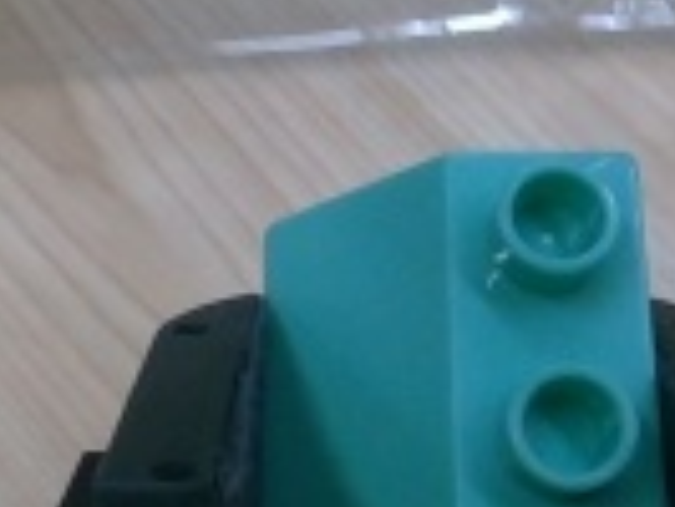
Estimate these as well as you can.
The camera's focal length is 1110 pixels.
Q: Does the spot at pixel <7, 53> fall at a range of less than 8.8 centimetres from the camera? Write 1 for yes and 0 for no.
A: 0
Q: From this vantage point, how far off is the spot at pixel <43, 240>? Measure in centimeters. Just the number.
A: 13.9
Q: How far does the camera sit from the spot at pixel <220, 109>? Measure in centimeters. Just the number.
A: 14.7
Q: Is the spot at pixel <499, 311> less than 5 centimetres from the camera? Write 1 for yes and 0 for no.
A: 0
